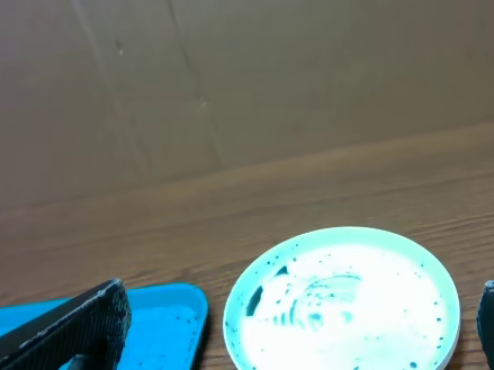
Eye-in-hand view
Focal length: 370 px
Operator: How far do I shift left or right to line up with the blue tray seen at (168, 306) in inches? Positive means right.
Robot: -5.3
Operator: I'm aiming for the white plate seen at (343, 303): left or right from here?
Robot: right
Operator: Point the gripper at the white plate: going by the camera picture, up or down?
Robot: down
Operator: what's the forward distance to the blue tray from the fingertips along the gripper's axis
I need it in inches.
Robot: 7.8
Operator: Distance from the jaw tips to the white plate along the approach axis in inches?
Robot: 6.4
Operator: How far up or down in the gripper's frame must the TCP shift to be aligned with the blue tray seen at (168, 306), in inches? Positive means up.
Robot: -8.1
